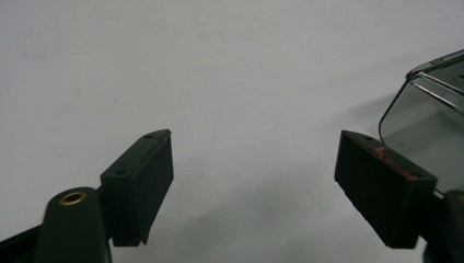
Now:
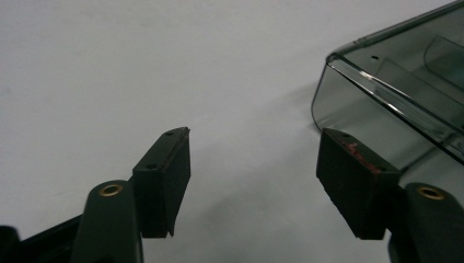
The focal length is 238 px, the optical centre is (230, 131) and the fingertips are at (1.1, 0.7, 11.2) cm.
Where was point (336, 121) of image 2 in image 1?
[406, 137]
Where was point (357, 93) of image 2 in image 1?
[441, 110]
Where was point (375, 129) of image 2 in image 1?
[450, 149]
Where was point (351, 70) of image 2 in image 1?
[439, 88]
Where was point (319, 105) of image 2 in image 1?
[389, 121]
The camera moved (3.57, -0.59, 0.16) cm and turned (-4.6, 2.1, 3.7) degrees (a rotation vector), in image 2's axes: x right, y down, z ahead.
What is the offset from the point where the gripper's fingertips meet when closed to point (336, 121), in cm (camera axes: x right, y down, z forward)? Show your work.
In image 1: (406, 137)
Lens distortion: small
Without the rotation = (406, 137) rotated by (4.6, -2.1, -3.7) degrees = (393, 107)
Parallax in x = 393 − 336 = 57 px
Pixels from centre = 393 − 230 = 163 px
Depth = (focal length × move right − pixels from centre × move ahead) ÷ parallax = (238 × 3.57 − 163 × 0.16) ÷ 57 = (849.66 − 26.08) ÷ 57 = 823.58 ÷ 57 = 14.4 cm
Right of the camera = (x − centre x) × depth ÷ focal length = (336 − 230) × 14.4 ÷ 238 = 6.4 cm
Down from the camera = (y − centre y) × depth ÷ focal length = (121 − 131) × 14.4 ÷ 238 = -0.6 cm
From the fingertips = (right, down, depth) − fingertips = (6.4, -0.6, 14.4) − (1.1, 0.7, 11.2) = (5.3, -1.3, 3.2) cm
Would closing now pinch that exact spot? no
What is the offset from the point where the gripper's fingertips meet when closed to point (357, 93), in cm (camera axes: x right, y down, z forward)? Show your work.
In image 1: (441, 110)
Lens distortion: small
Without the rotation = (441, 110) rotated by (4.6, -2.1, -3.7) degrees = (426, 78)
Parallax in x = 426 − 357 = 69 px
Pixels from centre = 426 − 230 = 196 px
Depth = (focal length × move right − pixels from centre × move ahead) ÷ parallax = (238 × 3.57 − 196 × 0.16) ÷ 69 = (849.66 − 31.36) ÷ 69 = 818.3 ÷ 69 = 11.9 cm
Right of the camera = (x − centre x) × depth ÷ focal length = (357 − 230) × 11.9 ÷ 238 = 6.3 cm
Down from the camera = (y − centre y) × depth ÷ focal length = (93 − 131) × 11.9 ÷ 238 = -1.9 cm
From the fingertips = (right, down, depth) − fingertips = (6.3, -1.9, 11.9) − (1.1, 0.7, 11.2) = (5.2, -2.6, 0.7) cm
Would closing now pinch that exact spot? no
